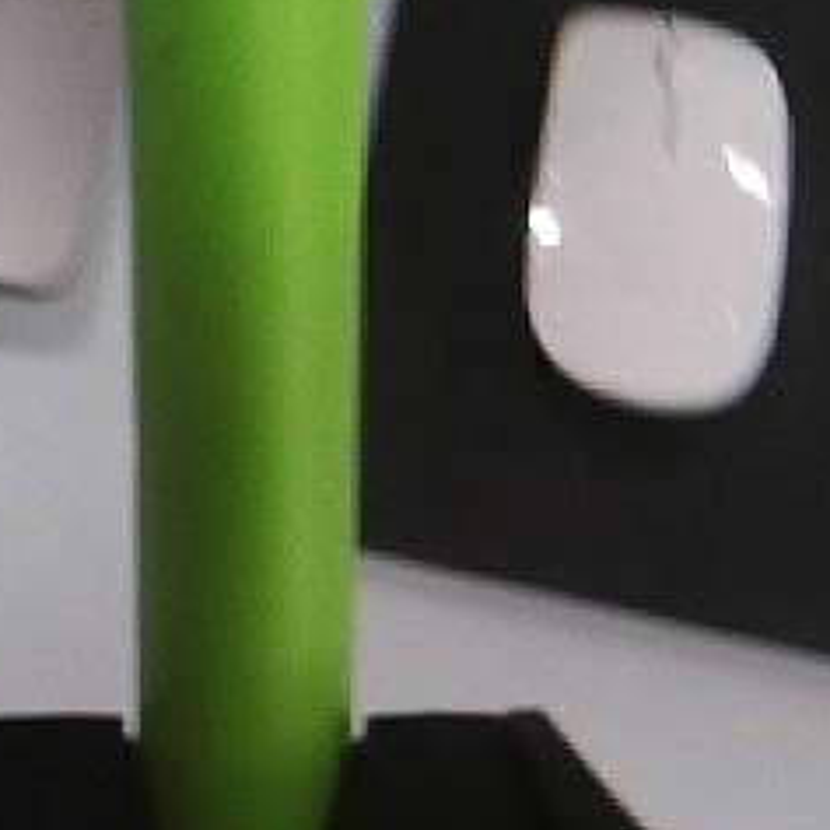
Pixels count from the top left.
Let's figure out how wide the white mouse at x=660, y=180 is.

6.0 cm

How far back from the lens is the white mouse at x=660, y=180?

41.1 cm

